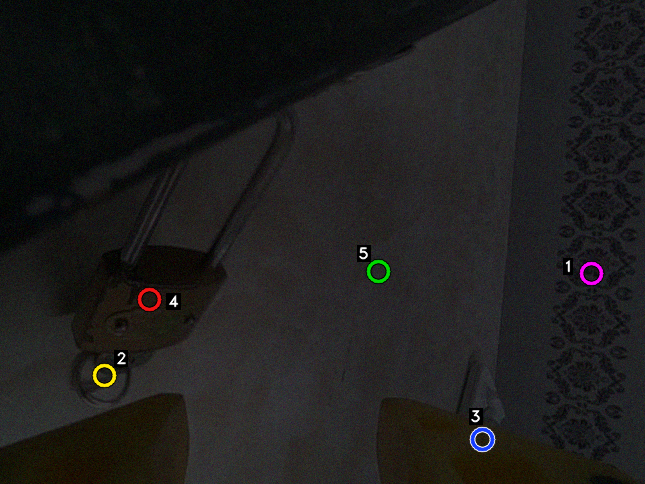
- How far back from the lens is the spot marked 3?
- 0.076 metres
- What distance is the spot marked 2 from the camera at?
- 0.131 metres
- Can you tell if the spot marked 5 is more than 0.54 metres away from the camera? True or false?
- false
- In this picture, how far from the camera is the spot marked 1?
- 0.553 metres
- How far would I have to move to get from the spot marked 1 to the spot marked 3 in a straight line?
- 0.541 metres
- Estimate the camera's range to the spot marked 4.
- 0.108 metres
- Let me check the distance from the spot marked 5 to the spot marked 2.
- 0.167 metres
